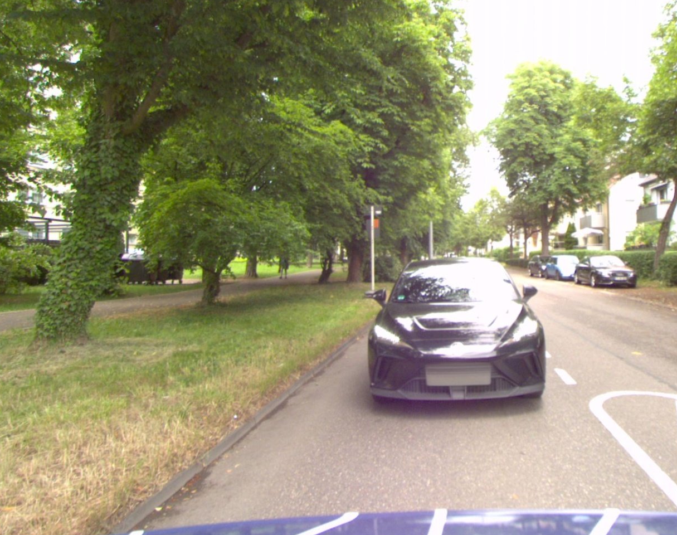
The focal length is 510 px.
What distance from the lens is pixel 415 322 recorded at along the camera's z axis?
17.7 feet

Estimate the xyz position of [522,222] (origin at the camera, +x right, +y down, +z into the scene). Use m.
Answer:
(19.01, -4.55, 48.72)

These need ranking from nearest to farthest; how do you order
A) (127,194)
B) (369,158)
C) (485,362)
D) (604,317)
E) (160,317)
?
1. (485,362)
2. (127,194)
3. (604,317)
4. (160,317)
5. (369,158)

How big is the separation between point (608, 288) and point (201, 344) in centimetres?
1746

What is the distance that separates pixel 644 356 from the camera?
7.14m

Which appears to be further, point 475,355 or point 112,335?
point 112,335

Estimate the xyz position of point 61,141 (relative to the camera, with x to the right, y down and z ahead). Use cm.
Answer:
(-647, -309, 1401)

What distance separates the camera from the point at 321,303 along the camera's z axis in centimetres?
1594

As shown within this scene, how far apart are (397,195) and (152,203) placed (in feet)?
27.6

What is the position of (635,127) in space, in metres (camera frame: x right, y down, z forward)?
(8.75, -4.11, 13.35)

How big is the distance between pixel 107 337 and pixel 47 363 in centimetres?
279

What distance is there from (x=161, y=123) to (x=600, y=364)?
6.89 metres

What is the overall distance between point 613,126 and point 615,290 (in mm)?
8307

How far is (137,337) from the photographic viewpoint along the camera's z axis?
9922mm

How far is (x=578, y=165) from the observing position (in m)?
32.2

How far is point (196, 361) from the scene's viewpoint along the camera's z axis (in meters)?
7.40

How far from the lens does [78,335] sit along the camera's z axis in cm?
746

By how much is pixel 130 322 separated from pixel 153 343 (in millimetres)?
3736

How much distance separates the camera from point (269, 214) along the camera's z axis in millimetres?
12169

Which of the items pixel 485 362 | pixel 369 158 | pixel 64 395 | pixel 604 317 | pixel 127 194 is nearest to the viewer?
pixel 485 362

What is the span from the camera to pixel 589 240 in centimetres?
4753

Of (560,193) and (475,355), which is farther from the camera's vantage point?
(560,193)
